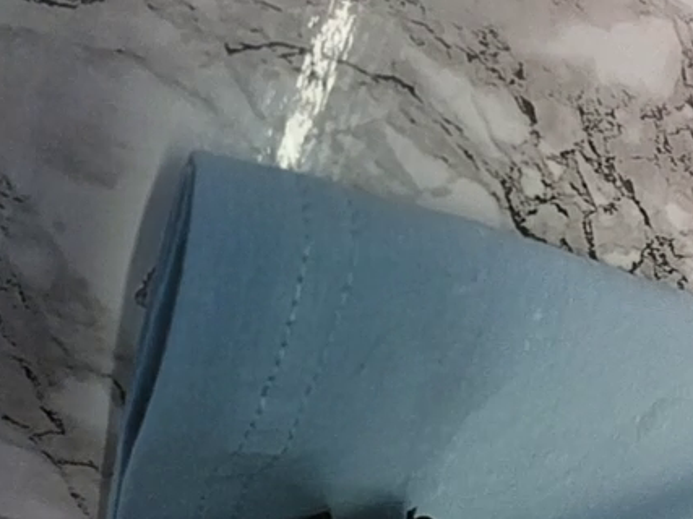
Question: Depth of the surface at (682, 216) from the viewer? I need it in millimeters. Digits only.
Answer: 112

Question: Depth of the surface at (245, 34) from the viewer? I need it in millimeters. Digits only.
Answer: 73

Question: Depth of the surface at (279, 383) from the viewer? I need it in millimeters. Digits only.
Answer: 81

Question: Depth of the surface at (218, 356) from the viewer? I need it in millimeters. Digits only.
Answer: 78

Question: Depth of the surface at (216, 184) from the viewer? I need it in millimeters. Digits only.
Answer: 74

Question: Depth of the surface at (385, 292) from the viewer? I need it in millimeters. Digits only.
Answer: 83

